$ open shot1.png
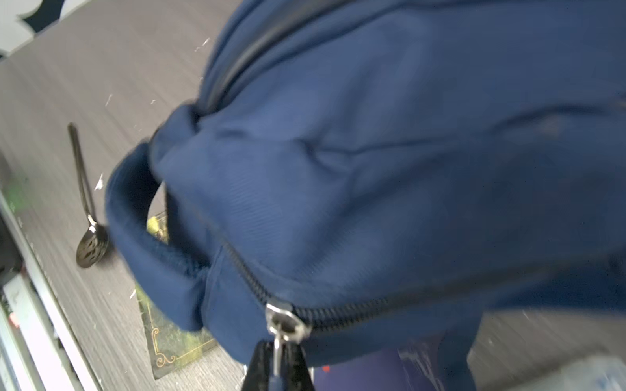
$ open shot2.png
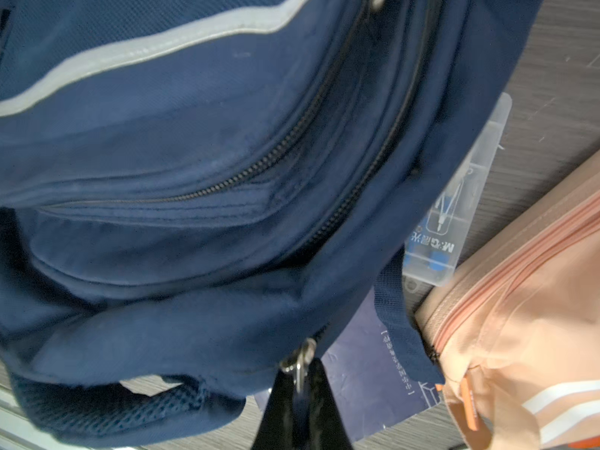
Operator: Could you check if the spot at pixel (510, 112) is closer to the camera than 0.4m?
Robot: Yep.
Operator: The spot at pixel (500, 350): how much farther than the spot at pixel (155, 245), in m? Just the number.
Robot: 0.068
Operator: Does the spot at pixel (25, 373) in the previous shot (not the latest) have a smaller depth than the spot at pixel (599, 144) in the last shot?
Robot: Nope.
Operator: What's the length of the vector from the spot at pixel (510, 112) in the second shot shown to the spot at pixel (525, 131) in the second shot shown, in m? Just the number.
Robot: 0.016
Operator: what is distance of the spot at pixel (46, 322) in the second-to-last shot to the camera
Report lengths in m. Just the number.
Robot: 0.248
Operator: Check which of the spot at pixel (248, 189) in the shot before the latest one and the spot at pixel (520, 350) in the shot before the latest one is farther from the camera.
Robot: spot at pixel (520, 350) in the shot before the latest one
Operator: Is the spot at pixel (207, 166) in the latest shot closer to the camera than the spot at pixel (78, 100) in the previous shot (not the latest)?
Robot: Yep.
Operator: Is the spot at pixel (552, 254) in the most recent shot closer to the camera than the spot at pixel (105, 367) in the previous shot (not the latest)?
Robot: Yep.
